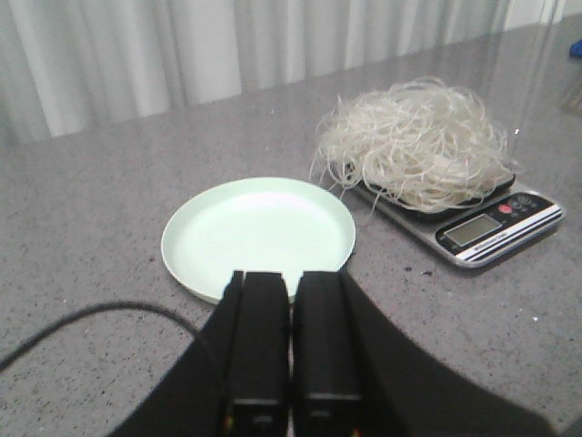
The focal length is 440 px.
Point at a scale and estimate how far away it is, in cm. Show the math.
Pixel: (474, 236)
Endpoints: (415, 234), (564, 212)
Size in the image = √((564 − 415)² + (234 − 212)²) = 151 px
Physical size ≈ 14.9 cm
Depth = focal length × physical size ÷ size in the image = 440 × 14.9 ÷ 151 = 43.4 cm
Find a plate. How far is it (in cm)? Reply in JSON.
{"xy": [282, 225], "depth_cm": 46.5}
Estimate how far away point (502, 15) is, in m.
1.057
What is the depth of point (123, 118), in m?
0.732
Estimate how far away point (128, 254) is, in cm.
44.2
